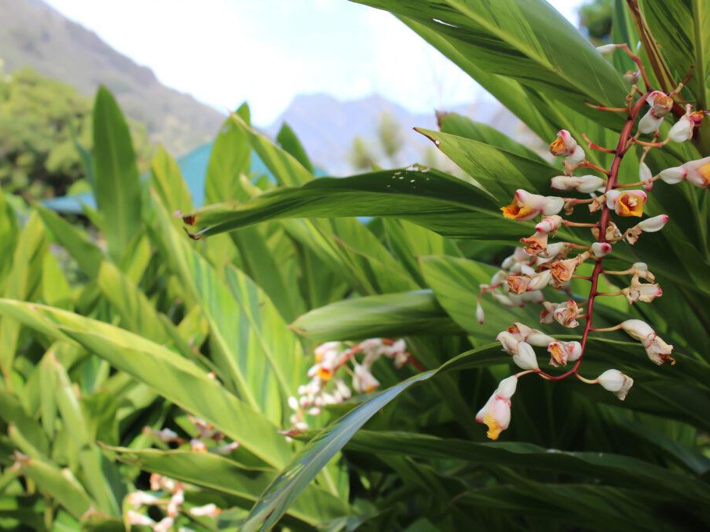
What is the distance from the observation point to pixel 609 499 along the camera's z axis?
0.49 metres

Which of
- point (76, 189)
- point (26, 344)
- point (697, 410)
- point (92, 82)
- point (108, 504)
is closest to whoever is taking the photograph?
point (697, 410)

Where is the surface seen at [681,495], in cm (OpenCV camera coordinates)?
(24, 17, 48)

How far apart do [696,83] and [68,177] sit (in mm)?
20770

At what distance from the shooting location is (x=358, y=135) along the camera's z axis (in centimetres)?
1874

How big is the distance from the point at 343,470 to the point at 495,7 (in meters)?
0.54

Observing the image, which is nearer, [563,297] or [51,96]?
[563,297]

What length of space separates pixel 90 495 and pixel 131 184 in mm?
493

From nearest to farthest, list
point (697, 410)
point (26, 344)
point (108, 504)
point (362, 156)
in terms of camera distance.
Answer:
point (697, 410)
point (108, 504)
point (26, 344)
point (362, 156)

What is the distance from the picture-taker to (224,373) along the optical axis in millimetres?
823

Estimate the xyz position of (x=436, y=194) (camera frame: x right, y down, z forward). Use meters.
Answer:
(0.05, -0.04, 0.38)

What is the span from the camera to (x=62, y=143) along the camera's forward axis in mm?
19385

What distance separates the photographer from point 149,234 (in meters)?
1.06

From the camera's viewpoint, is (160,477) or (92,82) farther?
(92,82)

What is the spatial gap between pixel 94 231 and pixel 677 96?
13.0 m

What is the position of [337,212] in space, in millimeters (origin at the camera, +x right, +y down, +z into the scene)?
(-10, -31, 387)

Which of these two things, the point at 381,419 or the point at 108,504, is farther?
the point at 108,504

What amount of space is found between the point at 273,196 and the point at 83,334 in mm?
236

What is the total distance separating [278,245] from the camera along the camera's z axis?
99cm

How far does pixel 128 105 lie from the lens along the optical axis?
4361 cm

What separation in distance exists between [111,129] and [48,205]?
16.9ft

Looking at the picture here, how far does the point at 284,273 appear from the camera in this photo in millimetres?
959

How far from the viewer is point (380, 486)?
84cm
